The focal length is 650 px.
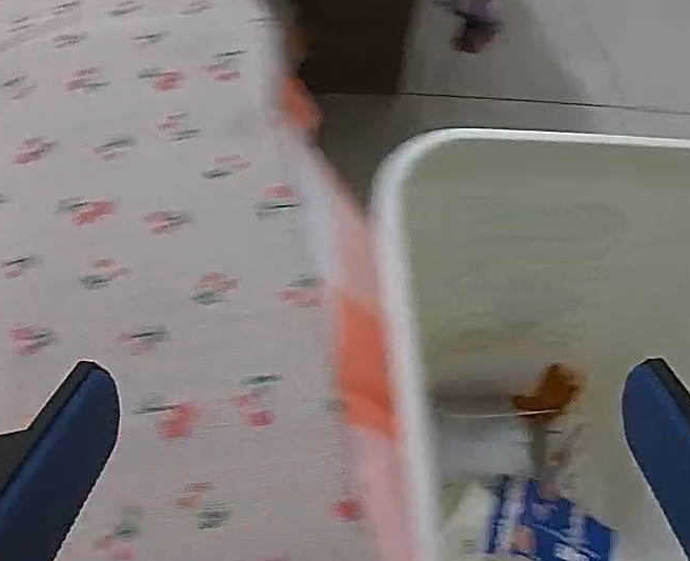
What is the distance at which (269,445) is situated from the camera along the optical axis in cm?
19.6

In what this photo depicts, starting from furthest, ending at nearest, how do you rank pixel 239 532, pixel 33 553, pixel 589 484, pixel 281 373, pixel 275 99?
pixel 589 484
pixel 275 99
pixel 281 373
pixel 239 532
pixel 33 553

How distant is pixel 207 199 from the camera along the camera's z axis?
241 millimetres

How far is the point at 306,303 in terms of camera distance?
0.725ft

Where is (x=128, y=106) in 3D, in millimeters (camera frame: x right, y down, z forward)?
(-94, -73, 262)

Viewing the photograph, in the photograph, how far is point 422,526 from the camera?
0.620ft

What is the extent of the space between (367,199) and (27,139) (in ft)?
1.242

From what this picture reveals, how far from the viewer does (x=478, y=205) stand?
298mm

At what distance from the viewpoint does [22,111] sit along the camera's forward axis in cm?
25.5

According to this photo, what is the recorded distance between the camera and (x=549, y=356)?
449 mm

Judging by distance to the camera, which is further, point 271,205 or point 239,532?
point 271,205

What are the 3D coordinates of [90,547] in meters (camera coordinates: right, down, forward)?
(-0.077, 0.083, 0.176)

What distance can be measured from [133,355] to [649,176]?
0.251m

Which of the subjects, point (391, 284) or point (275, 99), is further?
point (275, 99)

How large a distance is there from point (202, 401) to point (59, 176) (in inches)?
4.40

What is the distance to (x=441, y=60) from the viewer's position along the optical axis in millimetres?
707

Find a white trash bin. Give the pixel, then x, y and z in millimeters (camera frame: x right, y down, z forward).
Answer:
[595, 153], at (117, -58, 284)

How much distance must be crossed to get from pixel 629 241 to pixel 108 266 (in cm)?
26.5
